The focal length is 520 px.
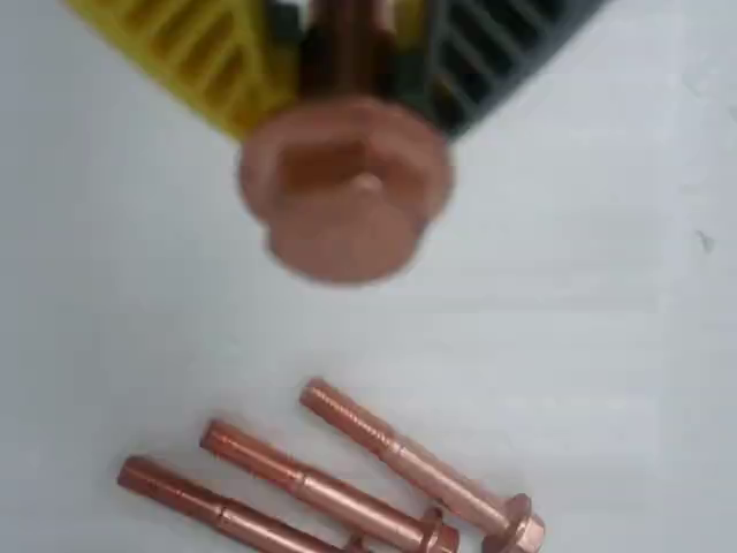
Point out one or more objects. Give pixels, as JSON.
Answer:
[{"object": "bolt", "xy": [347, 190]}]

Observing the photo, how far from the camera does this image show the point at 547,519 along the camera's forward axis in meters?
0.234
